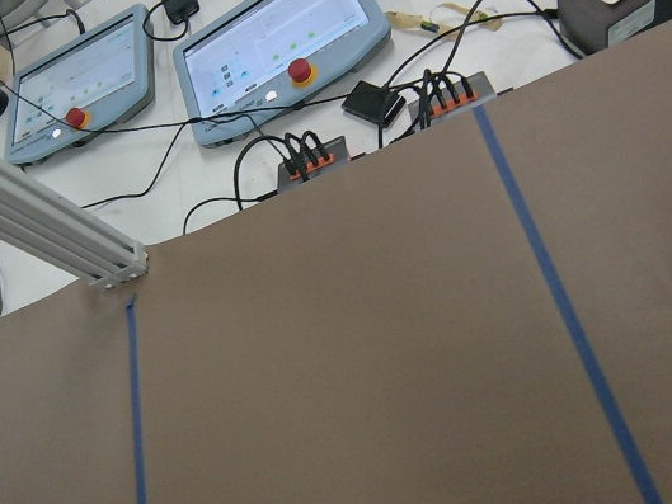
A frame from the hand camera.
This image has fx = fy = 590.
quick q: point (111, 269) under 1000mm from the cam? Format: JSON

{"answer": true}

What's the 3D distance point (320, 239) to point (111, 269), in mm? Format: JSON

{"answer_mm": 224}

Checking: how far is point (611, 226) from point (666, 165), in mm? Format: JSON

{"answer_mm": 63}

How much distance lies between point (61, 125) and point (454, 500), point to point, in mm? Format: JSON

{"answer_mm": 818}

Identify the one closer to the camera: point (577, 272) or point (320, 239). Format: JSON

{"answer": "point (577, 272)"}

